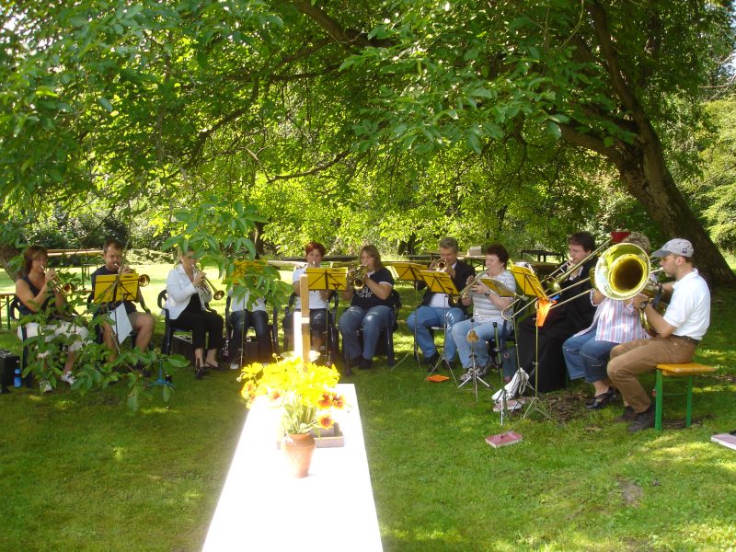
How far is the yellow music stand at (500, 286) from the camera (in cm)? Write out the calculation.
Edges: (485, 278), (512, 297)
Actual size ~ 34.6 cm
Size in pixels = sqrt((512 - 485)**2 + (297 - 278)**2) = 33 px
Focal length ~ 710 px
Distance from the camera = focal length * actual size / size in pixels = 710 * 34.6 / 33 = 744.4 cm
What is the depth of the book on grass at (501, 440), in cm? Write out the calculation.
Edges: (487, 444), (520, 434)
Actual size ~ 29.3 cm
Size in pixels = sqrt((520 - 487)**2 + (444 - 434)**2) = 34 px
Distance from the camera = focal length * actual size / size in pixels = 710 * 29.3 / 34 = 611.9 cm
